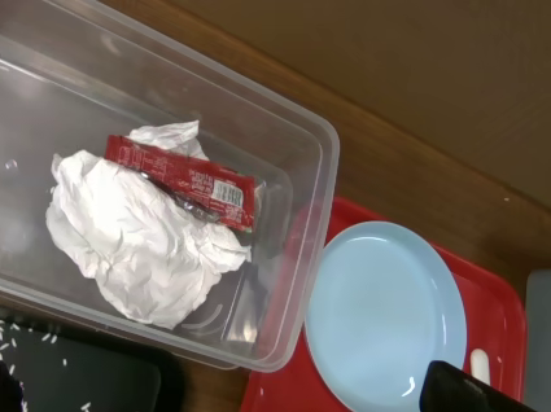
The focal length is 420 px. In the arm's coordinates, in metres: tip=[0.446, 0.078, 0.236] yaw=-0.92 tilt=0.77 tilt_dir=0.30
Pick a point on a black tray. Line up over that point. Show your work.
Black tray: at (121, 375)
Where the gripper would land: (115, 355)
Error right in the image ≈ 0.005 m
Error up in the image ≈ -0.014 m
Image right, in the arm's axes = (cos(yaw), sin(yaw)) = (cos(-0.92), sin(-0.92)) = (0.606, -0.796)
Image up, in the arm's axes = (-sin(yaw), cos(yaw)) = (0.796, 0.606)
Move = error right × image right + error up × image up = 0.005 × (0.606, -0.796) + (-0.014) × (0.796, 0.606) = (-0.008, -0.012) m
Goal = tip + move = (0.446, 0.078) + (-0.008, -0.012) = (0.438, 0.066) m
Length of the move = √((-0.008)² + (-0.012)²) = 0.014 m
Lined up before moving (within 0.02 m)? 0.014 < 0.02, so yes
